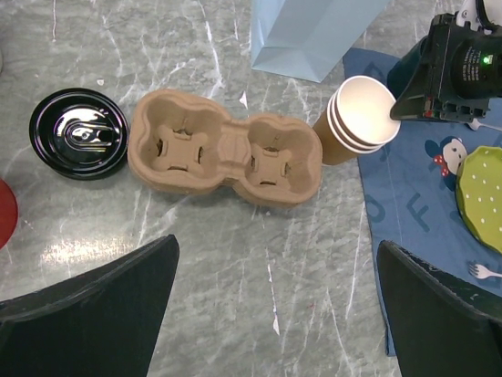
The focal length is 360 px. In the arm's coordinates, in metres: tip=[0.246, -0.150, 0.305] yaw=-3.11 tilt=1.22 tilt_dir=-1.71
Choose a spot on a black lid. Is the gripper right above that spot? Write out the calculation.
Black lid: at (77, 126)
Where the gripper would land: (181, 287)
Offset right in the image: about -0.126 m
Offset up in the image: about 0.157 m
Image right, in the arm's axes = (cos(yaw), sin(yaw)) = (cos(-3.11), sin(-3.11)) = (-1.000, -0.032)
Image up, in the arm's axes = (-sin(yaw), cos(yaw)) = (0.032, -1.000)
Move = offset right * image right + offset up * image up = -0.126 * (-1.000, -0.032) + 0.157 * (0.032, -1.000) = (0.131, -0.153) m
Target = tip + move = (0.246, -0.150) + (0.131, -0.153) = (0.377, -0.303) m
Distance to move = sqrt(0.131^2 + (-0.153)^2) = 0.201 m
Lined up (within 0.02 m)? 0.201 >= 0.02, so no
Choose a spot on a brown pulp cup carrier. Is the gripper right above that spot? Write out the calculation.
Brown pulp cup carrier: at (187, 147)
Where the gripper would land: (181, 287)
Offset right in the image: about -0.013 m
Offset up in the image: about 0.158 m
Image right, in the arm's axes = (cos(yaw), sin(yaw)) = (cos(-3.11), sin(-3.11)) = (-1.000, -0.032)
Image up, in the arm's axes = (-sin(yaw), cos(yaw)) = (0.032, -1.000)
Move = offset right * image right + offset up * image up = -0.013 * (-1.000, -0.032) + 0.158 * (0.032, -1.000) = (0.018, -0.158) m
Target = tip + move = (0.246, -0.150) + (0.018, -0.158) = (0.264, -0.308) m
Distance to move = sqrt(0.018^2 + (-0.158)^2) = 0.159 m
Lined up (within 0.02 m)? 0.159 >= 0.02, so no
